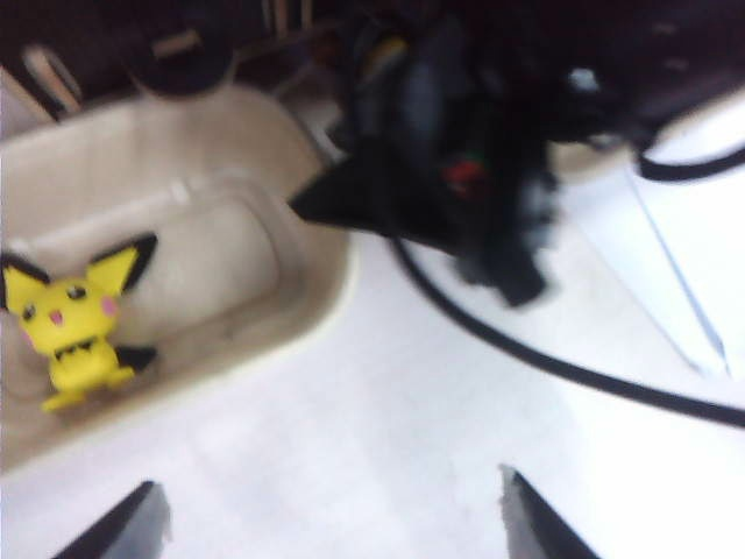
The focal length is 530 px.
the yellow doll side relative to gripper (left/right):
Left.
depth of the yellow doll:
0.215 m.
